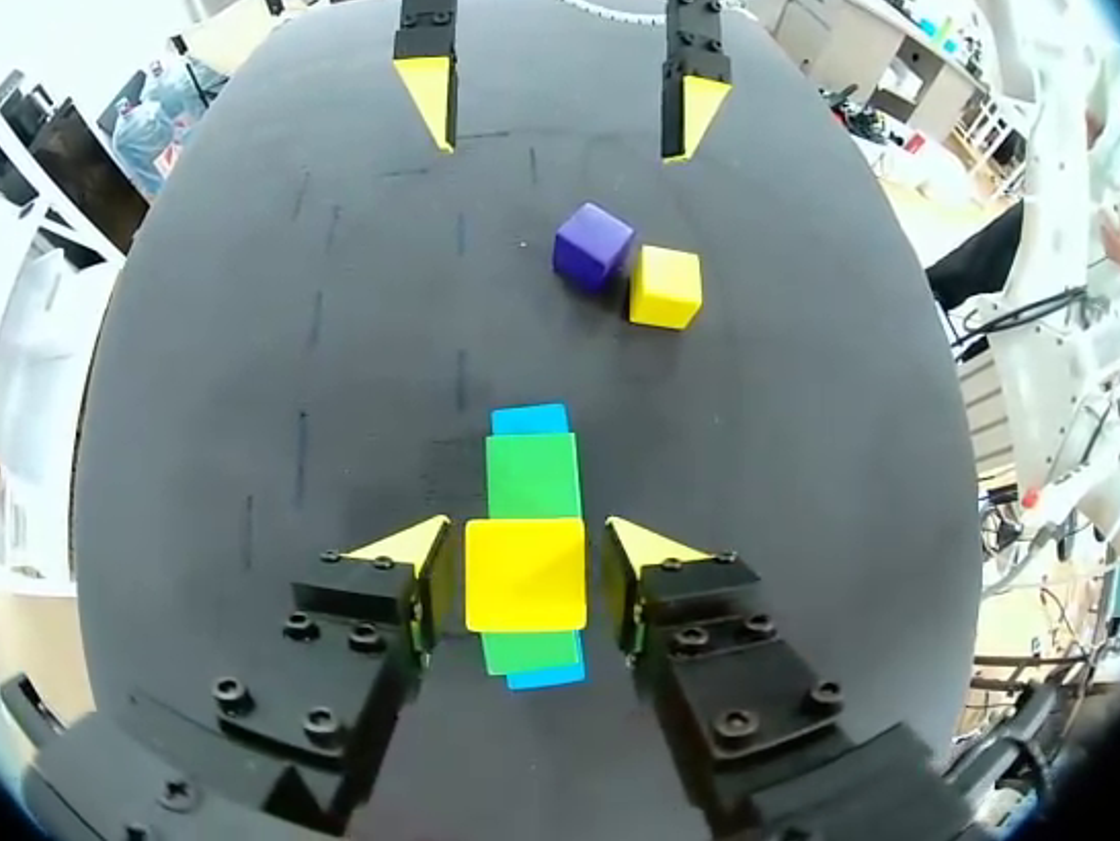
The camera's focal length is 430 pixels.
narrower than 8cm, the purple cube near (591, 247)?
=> Yes.
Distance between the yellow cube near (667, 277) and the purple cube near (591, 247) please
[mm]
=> 40
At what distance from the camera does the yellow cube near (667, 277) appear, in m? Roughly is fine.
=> 0.20
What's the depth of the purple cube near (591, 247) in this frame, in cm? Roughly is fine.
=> 21
